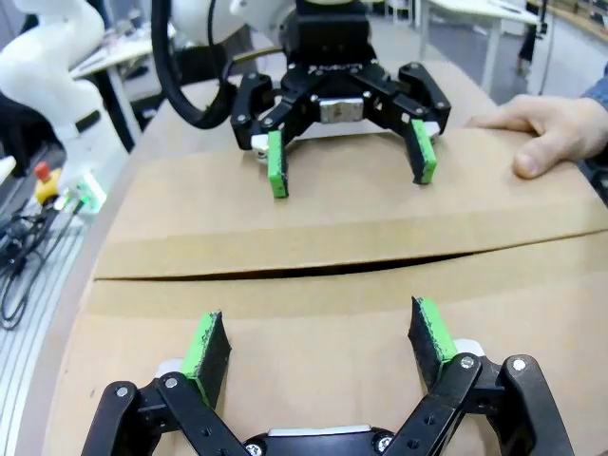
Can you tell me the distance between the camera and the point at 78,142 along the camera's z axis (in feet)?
1.723

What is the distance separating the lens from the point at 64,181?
0.588 meters

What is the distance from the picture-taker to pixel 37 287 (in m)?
0.506

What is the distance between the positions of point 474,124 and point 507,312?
0.190m

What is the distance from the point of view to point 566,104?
20.7cm

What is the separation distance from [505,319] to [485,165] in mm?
124

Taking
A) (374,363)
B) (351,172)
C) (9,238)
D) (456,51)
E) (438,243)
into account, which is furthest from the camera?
(456,51)

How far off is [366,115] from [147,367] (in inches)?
8.34

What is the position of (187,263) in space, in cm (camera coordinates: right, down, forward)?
(-6.0, 1.4, 17.1)

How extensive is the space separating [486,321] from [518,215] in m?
0.086

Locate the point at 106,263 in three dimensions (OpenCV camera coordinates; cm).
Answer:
(-11.4, 1.6, 17.7)

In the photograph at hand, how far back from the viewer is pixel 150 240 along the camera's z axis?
0.186 metres

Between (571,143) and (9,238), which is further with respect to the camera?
(9,238)

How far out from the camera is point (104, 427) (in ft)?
0.242

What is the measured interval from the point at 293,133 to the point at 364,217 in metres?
0.090

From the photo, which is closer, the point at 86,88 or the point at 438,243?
the point at 438,243

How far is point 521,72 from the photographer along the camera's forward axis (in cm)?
250.4

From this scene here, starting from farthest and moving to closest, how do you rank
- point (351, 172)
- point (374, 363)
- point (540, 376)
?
point (351, 172) > point (374, 363) > point (540, 376)

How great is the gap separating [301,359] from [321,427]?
1.13 inches

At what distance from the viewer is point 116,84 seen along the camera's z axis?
150.5cm

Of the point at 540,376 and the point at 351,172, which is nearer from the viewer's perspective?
the point at 540,376

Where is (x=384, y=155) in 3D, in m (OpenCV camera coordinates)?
(0.054, -0.054, 0.225)

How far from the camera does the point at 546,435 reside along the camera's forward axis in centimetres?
5.8
